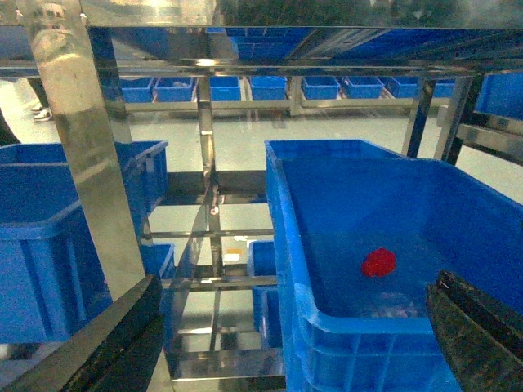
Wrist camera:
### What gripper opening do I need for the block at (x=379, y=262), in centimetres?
5.6

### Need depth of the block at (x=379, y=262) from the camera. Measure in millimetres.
559

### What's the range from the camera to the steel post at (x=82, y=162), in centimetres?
24.2

